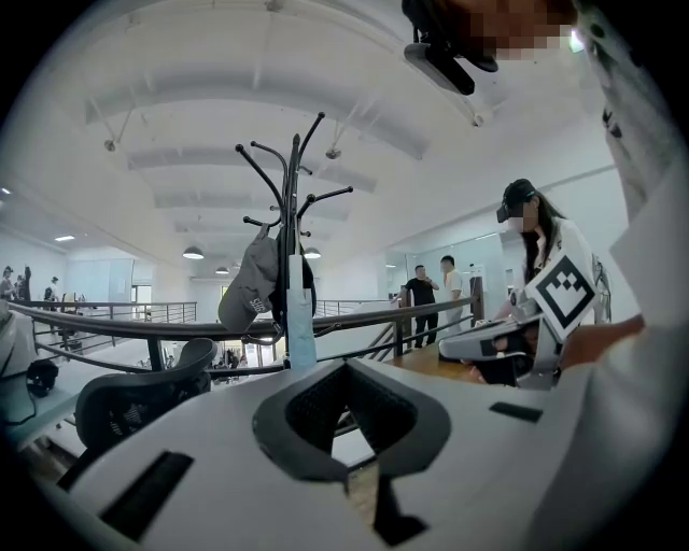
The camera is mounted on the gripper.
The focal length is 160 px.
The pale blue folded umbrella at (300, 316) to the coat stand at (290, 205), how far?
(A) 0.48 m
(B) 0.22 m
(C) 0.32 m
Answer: (C) 0.32 m
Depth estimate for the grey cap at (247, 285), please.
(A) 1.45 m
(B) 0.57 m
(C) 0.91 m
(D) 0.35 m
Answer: (D) 0.35 m
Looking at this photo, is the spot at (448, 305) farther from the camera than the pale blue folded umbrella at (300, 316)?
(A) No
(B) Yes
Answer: (B) Yes
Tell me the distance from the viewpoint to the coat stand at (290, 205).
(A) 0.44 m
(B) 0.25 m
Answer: (A) 0.44 m
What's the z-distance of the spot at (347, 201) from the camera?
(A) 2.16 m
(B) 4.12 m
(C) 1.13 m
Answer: (B) 4.12 m
